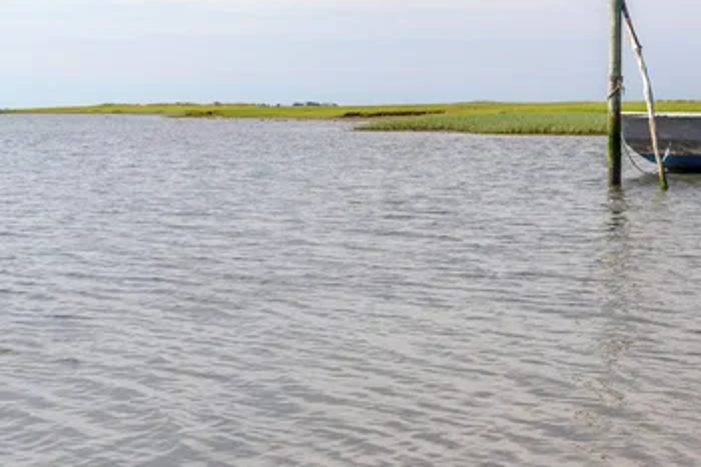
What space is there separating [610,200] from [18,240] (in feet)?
48.9

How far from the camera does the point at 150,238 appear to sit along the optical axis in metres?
23.4

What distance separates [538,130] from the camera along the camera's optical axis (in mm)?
65903

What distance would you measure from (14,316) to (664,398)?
25.7 feet

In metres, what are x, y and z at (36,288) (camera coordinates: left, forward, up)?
(4.18, 17.14, -0.74)

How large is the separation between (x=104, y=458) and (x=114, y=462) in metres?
0.12

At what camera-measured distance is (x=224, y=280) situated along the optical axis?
17.7 metres

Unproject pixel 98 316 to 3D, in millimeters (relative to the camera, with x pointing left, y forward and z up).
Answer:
(2893, 14730, -956)

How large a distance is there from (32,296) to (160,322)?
2909 mm

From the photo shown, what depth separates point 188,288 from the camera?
16.9 metres

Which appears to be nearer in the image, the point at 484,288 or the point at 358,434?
the point at 358,434

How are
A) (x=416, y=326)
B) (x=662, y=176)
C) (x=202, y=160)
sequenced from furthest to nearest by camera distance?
1. (x=202, y=160)
2. (x=662, y=176)
3. (x=416, y=326)

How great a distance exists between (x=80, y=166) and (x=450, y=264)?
35.4 metres

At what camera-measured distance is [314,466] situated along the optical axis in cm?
862

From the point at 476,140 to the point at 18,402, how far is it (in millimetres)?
60940

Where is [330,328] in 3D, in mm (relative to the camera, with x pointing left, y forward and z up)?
(215, 13716, -1026)

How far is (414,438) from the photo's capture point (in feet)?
30.3

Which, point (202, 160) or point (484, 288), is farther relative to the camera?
point (202, 160)

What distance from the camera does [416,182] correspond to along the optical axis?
3852 cm

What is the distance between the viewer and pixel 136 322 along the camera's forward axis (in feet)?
46.9

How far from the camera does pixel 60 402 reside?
1044 cm

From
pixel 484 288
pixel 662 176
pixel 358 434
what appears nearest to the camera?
pixel 358 434

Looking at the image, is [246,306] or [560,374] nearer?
[560,374]
